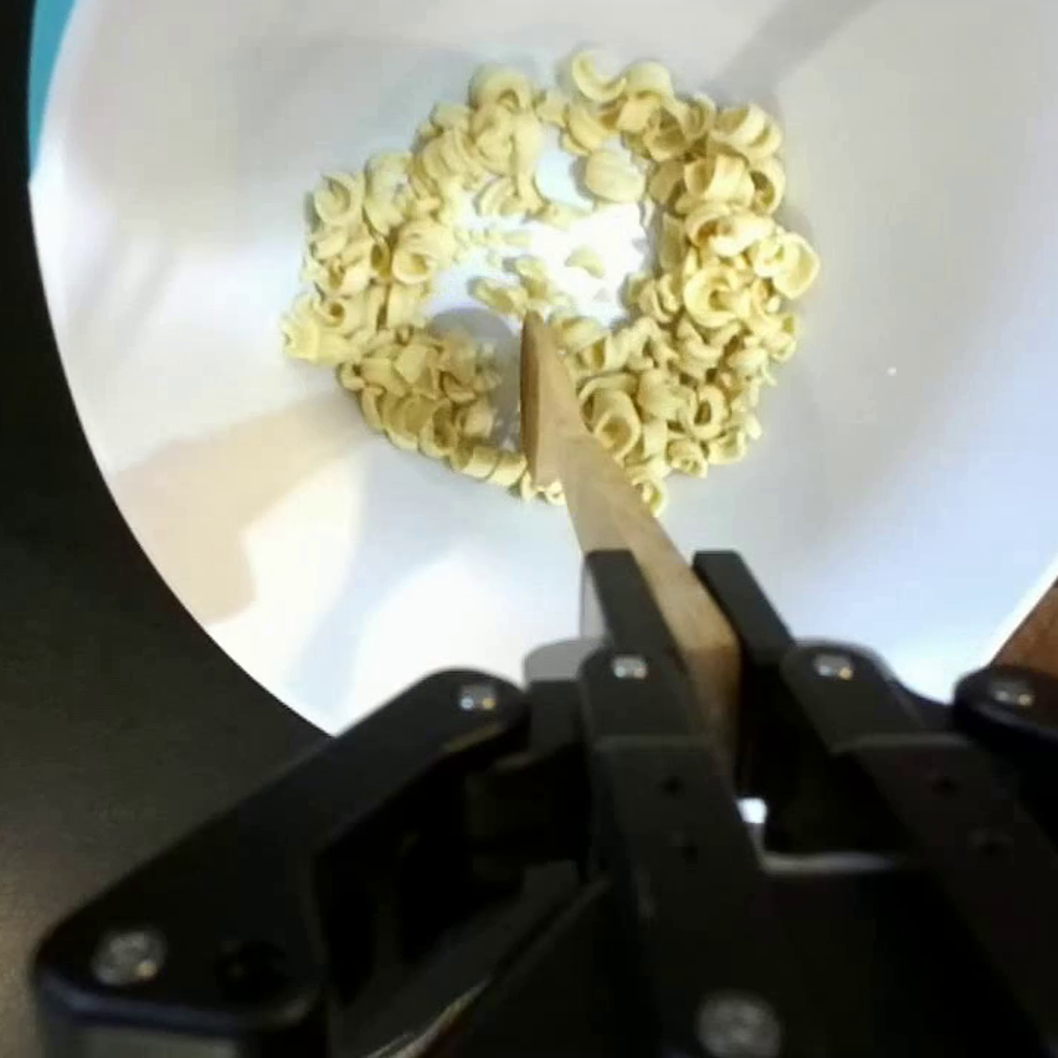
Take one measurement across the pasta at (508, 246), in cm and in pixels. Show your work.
Physical size ≈ 16.8 cm
Endpoints: (328, 173), (785, 360)
Apparent size = √((785 - 328)² + (360 - 173)²) = 494 px
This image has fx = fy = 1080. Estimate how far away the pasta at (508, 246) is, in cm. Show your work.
Depth = focal length · physical size / apparent size = 1080 · 16.8 / 494 = 36.7 cm
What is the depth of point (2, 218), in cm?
40.2
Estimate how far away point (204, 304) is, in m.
0.325
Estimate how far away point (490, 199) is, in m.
0.379
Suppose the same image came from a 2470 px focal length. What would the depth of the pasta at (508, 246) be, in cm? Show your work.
Depth = focal length · physical size / apparent size = 2470 · 16.8 / 494 = 84.0 cm
